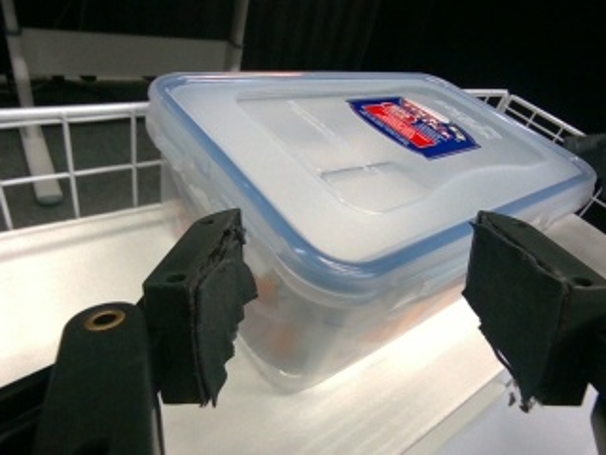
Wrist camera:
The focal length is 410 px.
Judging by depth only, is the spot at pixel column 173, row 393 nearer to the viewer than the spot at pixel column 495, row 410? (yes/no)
yes

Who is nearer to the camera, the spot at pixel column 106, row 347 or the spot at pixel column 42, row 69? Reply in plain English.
The nearer to the camera, of the spot at pixel column 106, row 347 and the spot at pixel column 42, row 69, is the spot at pixel column 106, row 347.

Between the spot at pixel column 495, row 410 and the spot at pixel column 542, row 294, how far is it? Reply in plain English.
The estimated distance from the spot at pixel column 495, row 410 to the spot at pixel column 542, row 294 is 38.4 centimeters.

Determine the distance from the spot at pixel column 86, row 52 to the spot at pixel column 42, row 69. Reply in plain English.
A straight line from the spot at pixel column 86, row 52 to the spot at pixel column 42, row 69 would be 15.6 centimeters long.

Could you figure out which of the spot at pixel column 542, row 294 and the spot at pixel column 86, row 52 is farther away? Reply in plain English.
Seen from the camera, of the spot at pixel column 542, row 294 and the spot at pixel column 86, row 52 the further one is the spot at pixel column 86, row 52.

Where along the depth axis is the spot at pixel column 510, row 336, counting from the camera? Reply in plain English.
The camera sees the spot at pixel column 510, row 336 at a depth of 8.5 centimeters.

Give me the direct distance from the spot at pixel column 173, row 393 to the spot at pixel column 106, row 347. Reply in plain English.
The actual distance between the spot at pixel column 173, row 393 and the spot at pixel column 106, row 347 is close to 2.1 centimeters.

